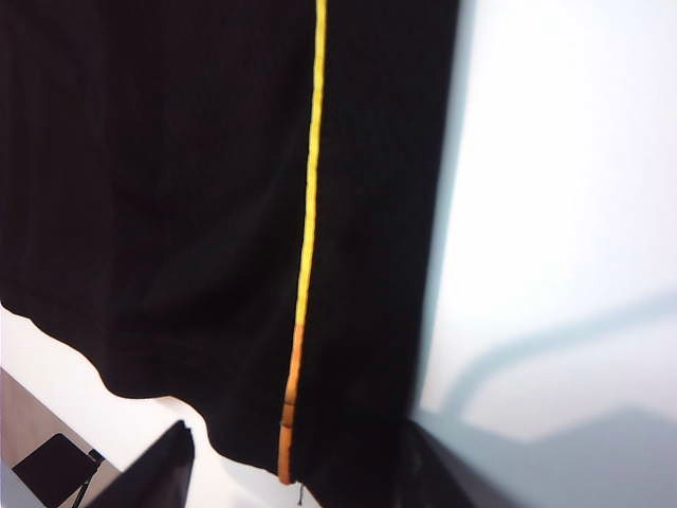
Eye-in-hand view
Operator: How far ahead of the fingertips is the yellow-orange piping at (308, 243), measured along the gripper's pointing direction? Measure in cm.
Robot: 2.9 centimeters
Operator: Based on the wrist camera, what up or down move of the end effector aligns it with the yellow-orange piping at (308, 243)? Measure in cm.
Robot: up: 2.8 centimeters
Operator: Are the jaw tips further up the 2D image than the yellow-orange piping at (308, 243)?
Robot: no
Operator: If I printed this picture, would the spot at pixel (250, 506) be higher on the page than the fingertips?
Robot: no
